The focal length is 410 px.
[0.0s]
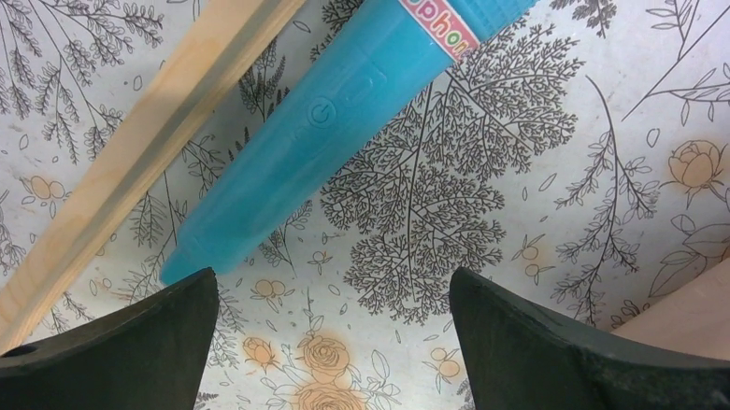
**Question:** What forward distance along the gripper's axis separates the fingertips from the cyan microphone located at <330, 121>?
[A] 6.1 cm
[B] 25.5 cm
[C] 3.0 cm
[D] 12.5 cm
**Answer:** C

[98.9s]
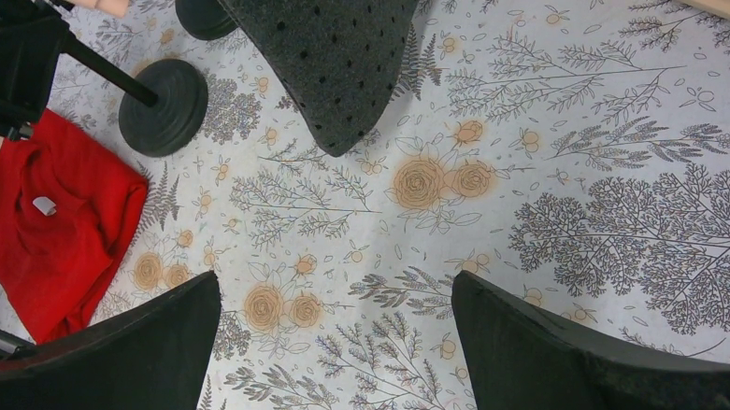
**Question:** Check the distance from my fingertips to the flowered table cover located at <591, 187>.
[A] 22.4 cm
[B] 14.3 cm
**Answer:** A

